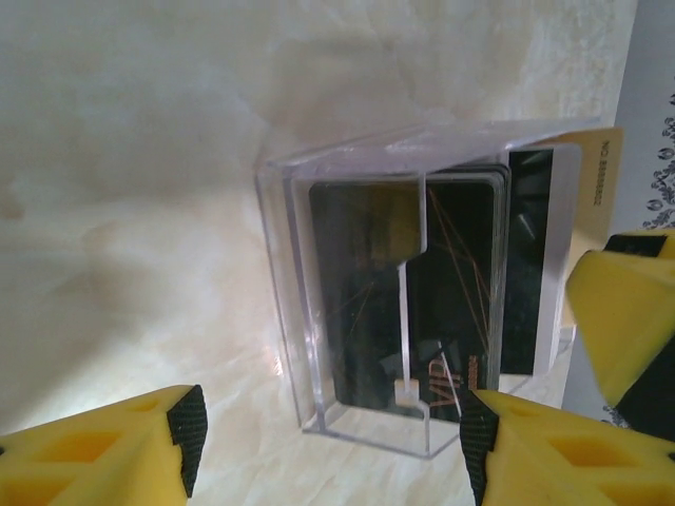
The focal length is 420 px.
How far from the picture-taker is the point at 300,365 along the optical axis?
0.505ft

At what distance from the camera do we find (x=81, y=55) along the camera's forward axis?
0.283 feet

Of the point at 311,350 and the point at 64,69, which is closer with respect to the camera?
the point at 64,69

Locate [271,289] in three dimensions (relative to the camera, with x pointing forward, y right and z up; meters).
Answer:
(0.137, -0.019, -0.011)

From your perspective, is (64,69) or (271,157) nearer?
(64,69)

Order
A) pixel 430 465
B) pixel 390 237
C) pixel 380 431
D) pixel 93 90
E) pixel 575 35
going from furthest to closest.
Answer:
1. pixel 575 35
2. pixel 430 465
3. pixel 380 431
4. pixel 390 237
5. pixel 93 90

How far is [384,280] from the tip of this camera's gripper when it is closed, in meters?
0.047

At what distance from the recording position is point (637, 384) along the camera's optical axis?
98 millimetres

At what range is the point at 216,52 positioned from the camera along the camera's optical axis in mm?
108

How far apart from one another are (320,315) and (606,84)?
15.88 inches

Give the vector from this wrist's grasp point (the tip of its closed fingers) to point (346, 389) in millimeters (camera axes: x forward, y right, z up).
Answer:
(63, 5, -16)

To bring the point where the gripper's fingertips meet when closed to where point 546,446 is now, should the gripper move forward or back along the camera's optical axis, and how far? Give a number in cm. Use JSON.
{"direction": "back", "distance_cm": 2.8}

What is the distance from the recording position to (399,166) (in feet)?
0.395

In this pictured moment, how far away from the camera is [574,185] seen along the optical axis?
0.134 m

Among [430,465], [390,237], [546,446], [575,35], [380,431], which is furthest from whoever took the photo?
[575,35]

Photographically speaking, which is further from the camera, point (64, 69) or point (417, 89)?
point (417, 89)

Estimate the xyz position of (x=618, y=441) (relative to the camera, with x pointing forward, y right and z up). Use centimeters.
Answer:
(6.7, 4.7, -3.0)

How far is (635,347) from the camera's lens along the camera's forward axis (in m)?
0.097

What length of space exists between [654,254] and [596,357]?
0.052 metres

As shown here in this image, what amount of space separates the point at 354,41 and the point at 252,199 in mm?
68

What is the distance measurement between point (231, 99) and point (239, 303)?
0.060 metres

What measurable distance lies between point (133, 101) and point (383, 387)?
0.116 meters

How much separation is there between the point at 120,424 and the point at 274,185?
0.080 m

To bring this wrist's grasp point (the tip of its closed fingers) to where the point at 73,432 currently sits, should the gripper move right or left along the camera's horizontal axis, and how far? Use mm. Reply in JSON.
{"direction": "left", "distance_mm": 45}

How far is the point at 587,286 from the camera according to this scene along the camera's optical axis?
0.117 m

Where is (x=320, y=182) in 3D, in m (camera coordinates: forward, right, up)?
(0.132, -0.003, 0.023)

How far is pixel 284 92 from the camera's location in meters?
0.125
